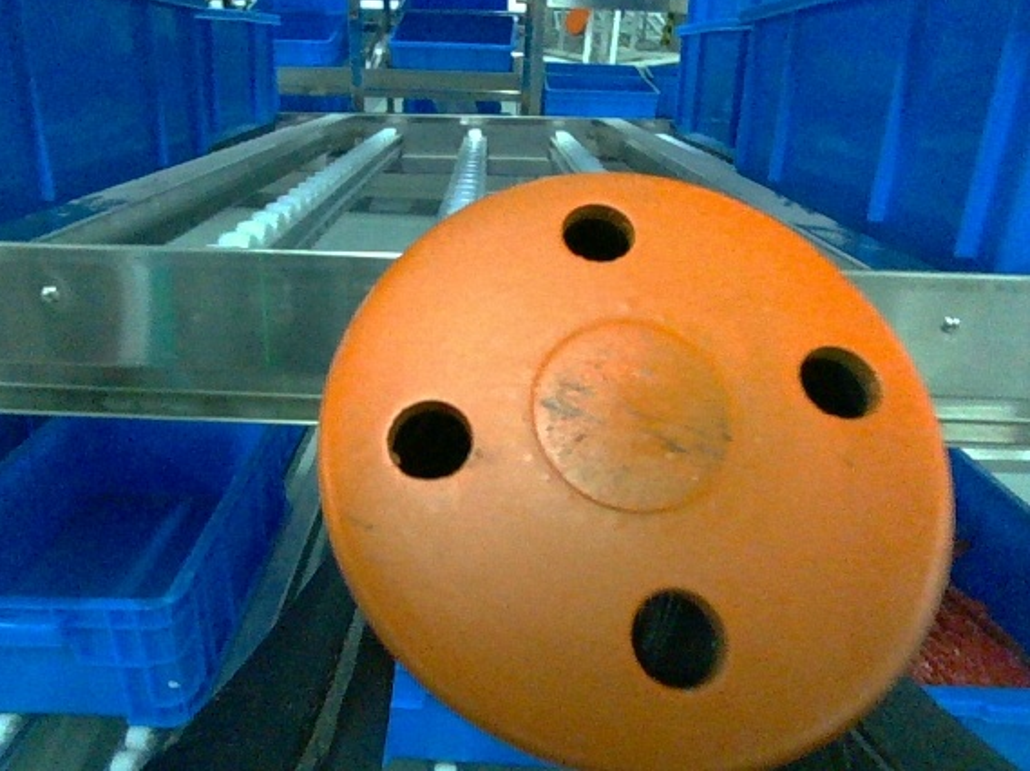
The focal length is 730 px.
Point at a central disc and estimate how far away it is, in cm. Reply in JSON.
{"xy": [639, 475], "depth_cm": 7.3}
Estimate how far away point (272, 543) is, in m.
0.99
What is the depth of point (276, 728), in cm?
6.3
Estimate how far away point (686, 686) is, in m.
0.07
